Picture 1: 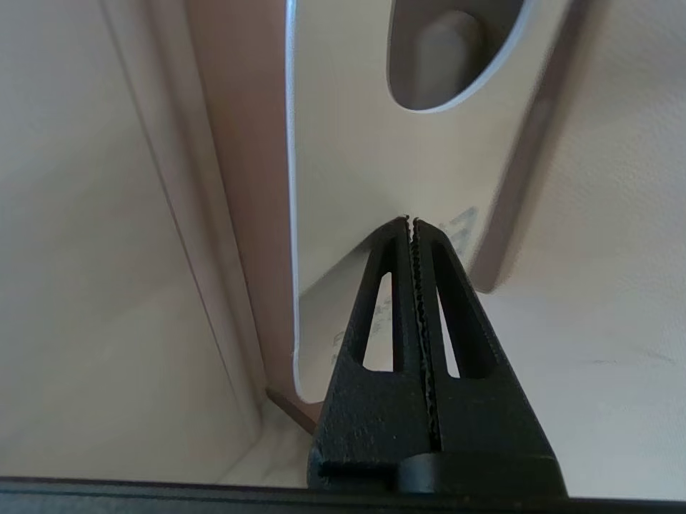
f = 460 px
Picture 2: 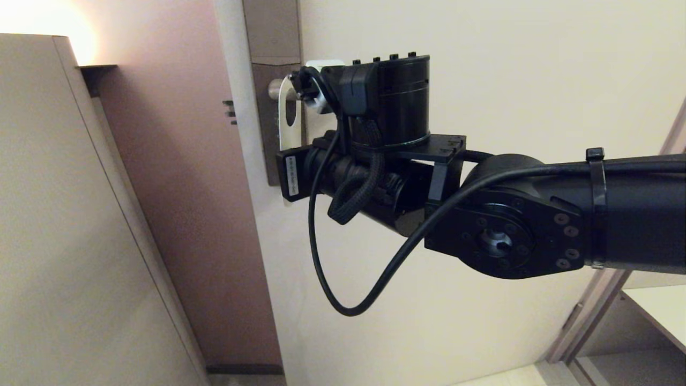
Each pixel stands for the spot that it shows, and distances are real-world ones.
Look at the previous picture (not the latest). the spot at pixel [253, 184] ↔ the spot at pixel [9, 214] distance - 28.9cm
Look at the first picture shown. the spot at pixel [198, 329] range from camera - 70.7cm
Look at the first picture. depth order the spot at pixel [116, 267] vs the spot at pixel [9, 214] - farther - the spot at pixel [116, 267]
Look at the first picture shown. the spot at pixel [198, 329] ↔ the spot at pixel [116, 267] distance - 19.7cm
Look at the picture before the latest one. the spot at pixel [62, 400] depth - 55.9cm
